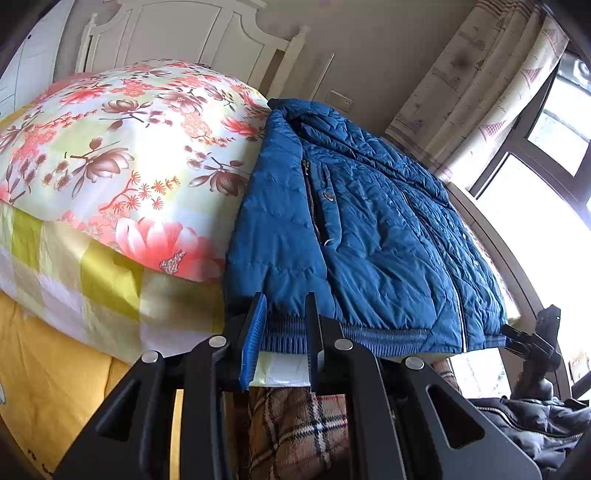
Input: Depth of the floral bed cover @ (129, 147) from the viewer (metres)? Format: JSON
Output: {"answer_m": 0.153}
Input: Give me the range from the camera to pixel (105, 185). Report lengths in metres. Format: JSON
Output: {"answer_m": 0.122}
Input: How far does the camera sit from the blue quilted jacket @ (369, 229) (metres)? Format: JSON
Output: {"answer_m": 0.232}
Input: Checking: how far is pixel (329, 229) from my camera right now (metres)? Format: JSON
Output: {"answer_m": 0.204}
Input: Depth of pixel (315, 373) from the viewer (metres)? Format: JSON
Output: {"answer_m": 0.067}
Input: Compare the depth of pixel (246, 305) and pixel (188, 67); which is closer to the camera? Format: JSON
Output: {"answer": "pixel (246, 305)"}
